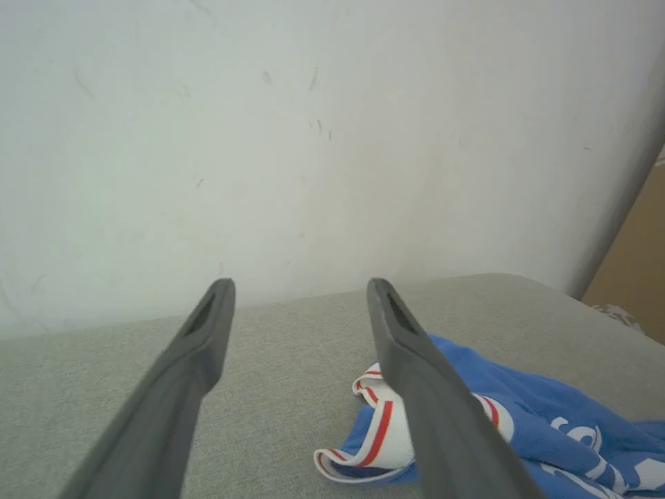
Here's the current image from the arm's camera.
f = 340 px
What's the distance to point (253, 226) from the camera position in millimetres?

roughly 491 mm

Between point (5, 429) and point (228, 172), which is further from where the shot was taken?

point (228, 172)

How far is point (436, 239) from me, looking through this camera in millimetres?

roughly 660 mm

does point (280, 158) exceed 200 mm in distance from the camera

yes

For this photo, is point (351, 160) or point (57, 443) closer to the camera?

point (57, 443)

